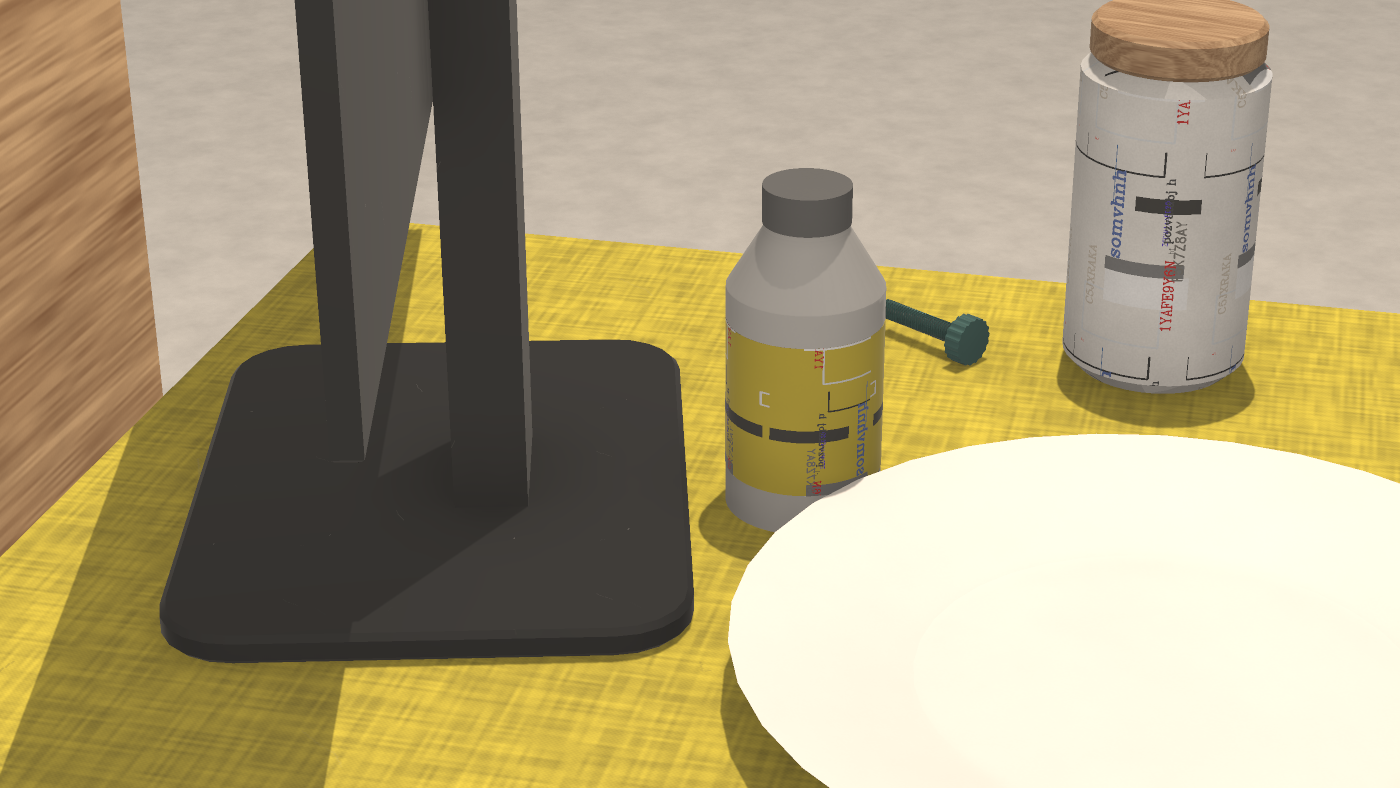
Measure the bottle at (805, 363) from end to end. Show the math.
Physical size ≈ 11.4 cm
Endpoints: (805, 168), (805, 508)
Apparent size = 508 − 168 = 340 px
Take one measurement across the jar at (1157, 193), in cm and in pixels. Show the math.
Physical size ≈ 6.8 cm
Endpoints: (1073, 188), (1259, 201)
Apparent size = √((1259 − 1073)² + (201 − 188)²) = 186 px
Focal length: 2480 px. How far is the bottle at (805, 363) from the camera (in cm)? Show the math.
Depth = focal length × physical size / apparent size = 2480 × 11.4 / 340 = 83.2 cm
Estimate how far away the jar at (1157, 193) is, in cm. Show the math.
Depth = focal length × physical size / apparent size = 2480 × 6.8 / 186 = 90.7 cm
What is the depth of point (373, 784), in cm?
71.3
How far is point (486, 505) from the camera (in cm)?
84.2
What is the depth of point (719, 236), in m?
3.242
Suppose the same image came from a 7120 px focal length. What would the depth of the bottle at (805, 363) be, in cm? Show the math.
Depth = focal length × physical size / apparent size = 7120 × 11.4 / 340 = 238.7 cm
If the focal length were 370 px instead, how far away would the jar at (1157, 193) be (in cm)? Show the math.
Depth = focal length × physical size / apparent size = 370 × 6.8 / 186 = 13.5 cm
